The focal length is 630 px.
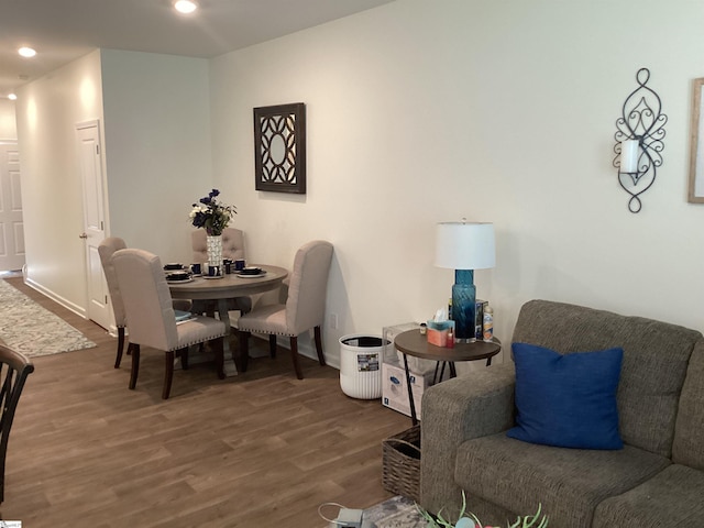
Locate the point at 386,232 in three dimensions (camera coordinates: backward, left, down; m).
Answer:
(-4.22, -0.23, -0.21)

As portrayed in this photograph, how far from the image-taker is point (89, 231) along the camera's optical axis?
5.98m

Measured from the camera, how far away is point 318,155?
187 inches

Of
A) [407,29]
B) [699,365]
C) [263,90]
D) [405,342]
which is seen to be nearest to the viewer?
[699,365]

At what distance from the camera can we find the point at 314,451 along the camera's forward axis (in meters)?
3.36

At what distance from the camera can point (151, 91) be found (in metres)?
5.61

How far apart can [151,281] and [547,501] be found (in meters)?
2.73

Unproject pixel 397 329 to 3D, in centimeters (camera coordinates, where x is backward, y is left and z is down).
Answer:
(-392, -28, 41)

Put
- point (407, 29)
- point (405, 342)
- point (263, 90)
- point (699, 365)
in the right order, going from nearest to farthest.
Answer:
point (699, 365), point (405, 342), point (407, 29), point (263, 90)

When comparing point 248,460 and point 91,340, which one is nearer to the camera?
point 248,460

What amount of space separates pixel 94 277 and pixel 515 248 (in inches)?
168

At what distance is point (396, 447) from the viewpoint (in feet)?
10.00

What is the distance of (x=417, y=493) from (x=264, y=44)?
378 cm

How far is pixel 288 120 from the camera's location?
4934 millimetres

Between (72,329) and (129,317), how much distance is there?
79.9 inches

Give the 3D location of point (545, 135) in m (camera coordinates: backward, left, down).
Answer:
(-3.19, -0.97, -0.65)

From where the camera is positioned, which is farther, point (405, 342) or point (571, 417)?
point (405, 342)

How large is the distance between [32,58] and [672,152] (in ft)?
17.7

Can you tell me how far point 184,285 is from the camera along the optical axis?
429 cm

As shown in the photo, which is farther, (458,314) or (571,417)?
(458,314)

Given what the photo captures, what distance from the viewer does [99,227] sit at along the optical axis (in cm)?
574

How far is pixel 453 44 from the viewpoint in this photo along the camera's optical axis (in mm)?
3609

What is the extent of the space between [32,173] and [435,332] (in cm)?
618
